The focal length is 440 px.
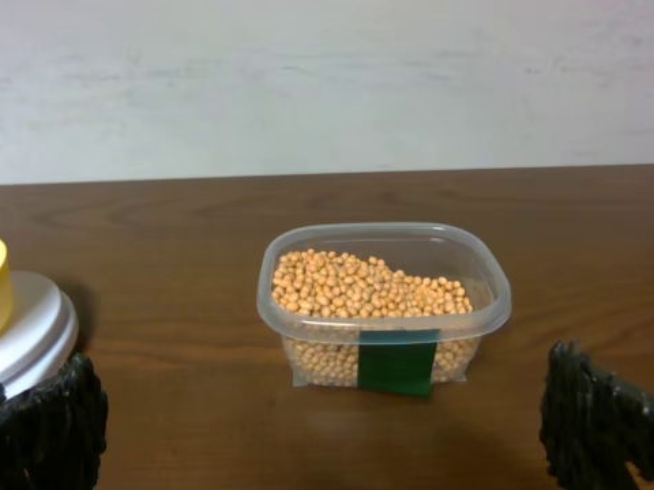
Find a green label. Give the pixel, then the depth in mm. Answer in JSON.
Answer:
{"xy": [397, 366], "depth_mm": 271}

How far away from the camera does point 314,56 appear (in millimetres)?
523

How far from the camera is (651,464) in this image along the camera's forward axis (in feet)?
0.20

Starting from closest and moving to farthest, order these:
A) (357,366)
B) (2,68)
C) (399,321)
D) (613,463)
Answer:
(613,463)
(399,321)
(357,366)
(2,68)

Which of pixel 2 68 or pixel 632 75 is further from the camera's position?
pixel 632 75

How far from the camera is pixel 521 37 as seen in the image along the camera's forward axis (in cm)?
52.2

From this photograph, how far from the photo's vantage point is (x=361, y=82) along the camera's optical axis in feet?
1.78

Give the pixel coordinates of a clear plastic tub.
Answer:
(495, 291)

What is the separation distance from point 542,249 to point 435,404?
0.23 meters

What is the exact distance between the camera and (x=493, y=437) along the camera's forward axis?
26.7cm

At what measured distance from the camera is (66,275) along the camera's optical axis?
424 millimetres

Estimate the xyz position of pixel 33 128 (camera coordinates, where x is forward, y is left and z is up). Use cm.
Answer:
(55.6, 38.0, 15.1)

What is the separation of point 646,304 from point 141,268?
0.45 metres

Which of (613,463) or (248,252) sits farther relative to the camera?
(248,252)

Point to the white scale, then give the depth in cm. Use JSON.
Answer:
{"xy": [26, 342], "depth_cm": 28.6}

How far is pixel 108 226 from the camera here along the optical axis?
504 mm

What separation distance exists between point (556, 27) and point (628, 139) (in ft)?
0.64

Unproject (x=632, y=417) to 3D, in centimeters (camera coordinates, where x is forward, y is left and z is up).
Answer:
(6.8, -4.7, -2.6)

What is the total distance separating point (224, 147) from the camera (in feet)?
1.90

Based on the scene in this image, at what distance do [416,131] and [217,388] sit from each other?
41.8 centimetres
